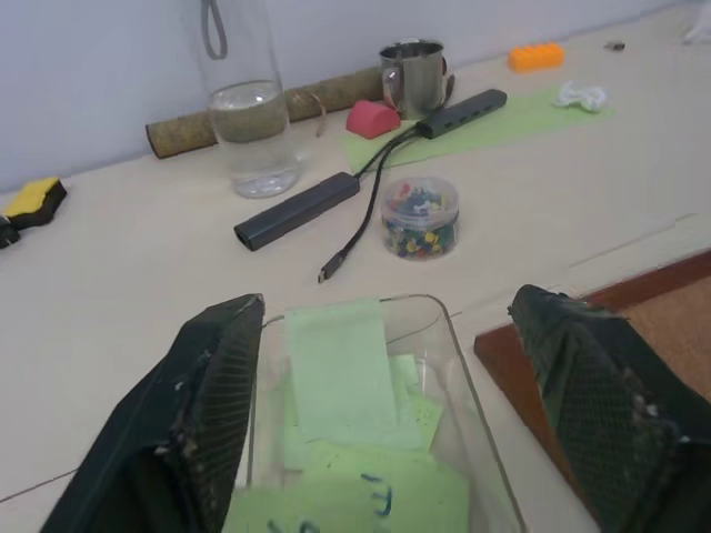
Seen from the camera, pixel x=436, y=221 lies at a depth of 12.4 in.
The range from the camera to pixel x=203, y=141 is 20.9 in.
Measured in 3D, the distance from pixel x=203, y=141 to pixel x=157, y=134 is 2.1 in.
